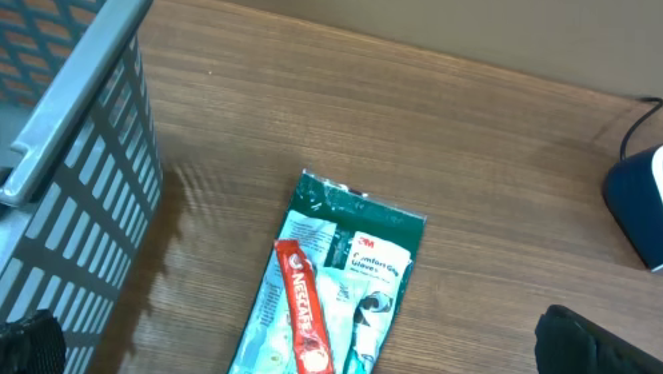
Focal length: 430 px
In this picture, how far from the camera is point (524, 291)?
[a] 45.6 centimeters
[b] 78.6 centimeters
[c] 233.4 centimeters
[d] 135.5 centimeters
a
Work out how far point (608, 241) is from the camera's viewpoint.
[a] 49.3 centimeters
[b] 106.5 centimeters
a
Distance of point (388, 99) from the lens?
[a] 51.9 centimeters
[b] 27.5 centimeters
a
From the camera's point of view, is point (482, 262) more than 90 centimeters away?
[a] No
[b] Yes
a
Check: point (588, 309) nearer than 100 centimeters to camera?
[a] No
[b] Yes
b
